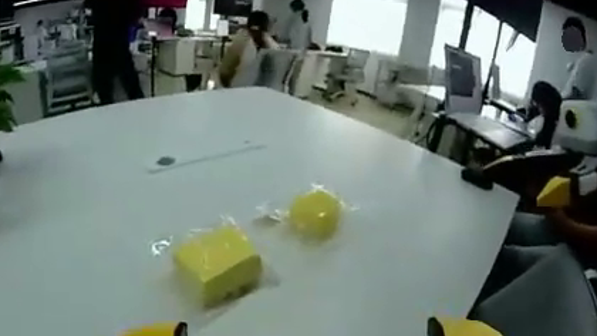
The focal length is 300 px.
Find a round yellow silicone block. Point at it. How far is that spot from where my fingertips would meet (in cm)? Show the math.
Where the fingertips would meet: at (300, 300), depth ~ 12.4 cm
Round yellow silicone block: at (316, 211), depth ~ 45.4 cm
Forward = object depth - fingertip depth = 45.4 - 12.4 = 33.0 cm
Right of the fingertips ~ 1.7 cm
Down from the fingertips ~ -0.9 cm
Total distance = sqrt(forward**2 + right**2 + down**2) = sqrt(33.0**2 + 1.7**2 + (-0.9)**2) = 33.1 cm
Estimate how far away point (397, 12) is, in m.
4.590
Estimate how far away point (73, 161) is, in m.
0.534
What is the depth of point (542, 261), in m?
0.284
